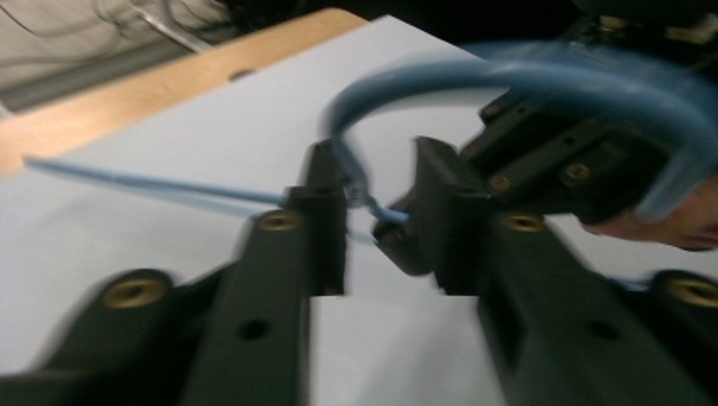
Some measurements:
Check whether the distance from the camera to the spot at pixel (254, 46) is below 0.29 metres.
No.
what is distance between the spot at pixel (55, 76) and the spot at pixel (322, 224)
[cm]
195.4 centimetres.
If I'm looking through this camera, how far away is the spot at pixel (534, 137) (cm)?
14.8 centimetres.
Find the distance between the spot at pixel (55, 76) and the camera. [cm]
150.2 centimetres.
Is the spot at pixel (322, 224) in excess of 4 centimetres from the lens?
Yes.
